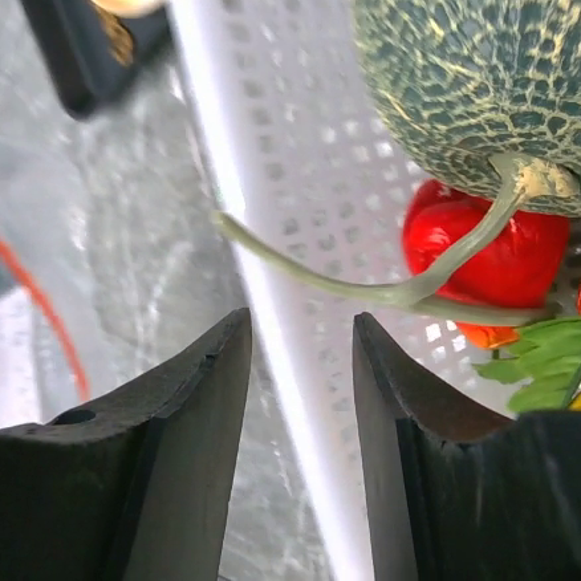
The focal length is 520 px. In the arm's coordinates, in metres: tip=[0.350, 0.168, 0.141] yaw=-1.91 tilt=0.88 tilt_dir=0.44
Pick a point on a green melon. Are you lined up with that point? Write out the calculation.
Green melon: at (580, 57)
Going straight down, the gripper lands at: (369, 293)
Gap right in the image ~ 0.064 m
Gap up in the image ~ 0.069 m
Image right, in the arm's axes = (cos(yaw), sin(yaw)) = (cos(-1.91), sin(-1.91)) = (-0.333, -0.943)
Image up, in the arm's axes = (-sin(yaw), cos(yaw)) = (0.943, -0.333)
Move = gap right * image right + gap up * image up = 0.064 * (-0.333, -0.943) + 0.069 * (0.943, -0.333) = (0.044, -0.083) m
New position = tip + move = (0.350, 0.168) + (0.044, -0.083) = (0.394, 0.085) m
Distance to move = sqrt(0.044**2 + (-0.083)**2) = 0.094 m
Lined up (within 0.02 m)? 0.094 >= 0.02, so no
